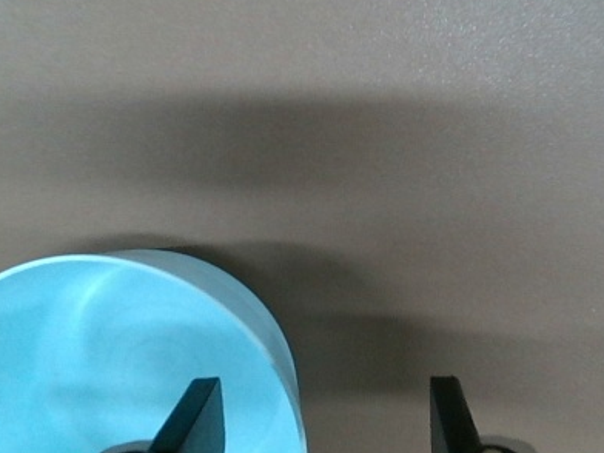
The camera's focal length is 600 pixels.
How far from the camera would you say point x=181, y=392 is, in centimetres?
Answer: 23.3cm
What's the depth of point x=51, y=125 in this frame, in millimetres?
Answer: 220mm
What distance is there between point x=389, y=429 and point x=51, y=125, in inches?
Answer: 6.5in
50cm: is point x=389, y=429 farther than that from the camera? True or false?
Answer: false
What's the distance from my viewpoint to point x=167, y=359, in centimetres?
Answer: 23.0cm
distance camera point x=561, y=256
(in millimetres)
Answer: 200mm
